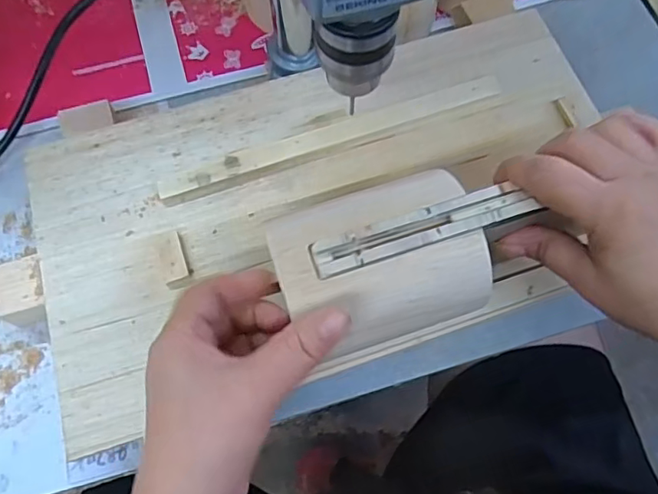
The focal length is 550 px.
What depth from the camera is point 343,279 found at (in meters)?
0.251

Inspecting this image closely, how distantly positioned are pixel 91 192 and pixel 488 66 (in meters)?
0.291

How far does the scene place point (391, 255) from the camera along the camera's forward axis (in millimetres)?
254

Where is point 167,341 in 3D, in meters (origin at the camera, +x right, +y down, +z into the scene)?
(-0.071, 0.042, 0.241)

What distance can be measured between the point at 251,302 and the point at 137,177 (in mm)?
147

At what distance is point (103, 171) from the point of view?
1.225 ft

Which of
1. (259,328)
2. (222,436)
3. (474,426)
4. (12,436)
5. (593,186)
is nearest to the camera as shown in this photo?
(222,436)

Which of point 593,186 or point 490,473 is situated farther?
point 490,473

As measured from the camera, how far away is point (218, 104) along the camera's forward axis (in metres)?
0.389

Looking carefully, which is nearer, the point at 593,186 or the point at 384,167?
the point at 593,186

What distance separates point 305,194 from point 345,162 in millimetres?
36

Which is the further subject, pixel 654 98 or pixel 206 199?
pixel 654 98

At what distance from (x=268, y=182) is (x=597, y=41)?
0.295 metres

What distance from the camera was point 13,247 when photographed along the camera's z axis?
1.272 ft

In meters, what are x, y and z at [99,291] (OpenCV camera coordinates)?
(-0.144, 0.028, 0.343)

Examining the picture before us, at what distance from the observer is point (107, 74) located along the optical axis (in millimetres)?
440

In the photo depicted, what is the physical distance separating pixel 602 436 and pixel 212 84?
39.8 centimetres

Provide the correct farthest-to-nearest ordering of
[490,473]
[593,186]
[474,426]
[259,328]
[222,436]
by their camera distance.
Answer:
[474,426] → [490,473] → [259,328] → [593,186] → [222,436]

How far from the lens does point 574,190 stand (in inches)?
9.69

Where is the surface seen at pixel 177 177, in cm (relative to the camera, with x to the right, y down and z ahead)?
(-10.1, -4.6, 36.4)

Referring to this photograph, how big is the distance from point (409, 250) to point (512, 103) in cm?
18.7

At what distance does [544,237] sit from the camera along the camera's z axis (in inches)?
10.97

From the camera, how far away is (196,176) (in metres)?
0.362
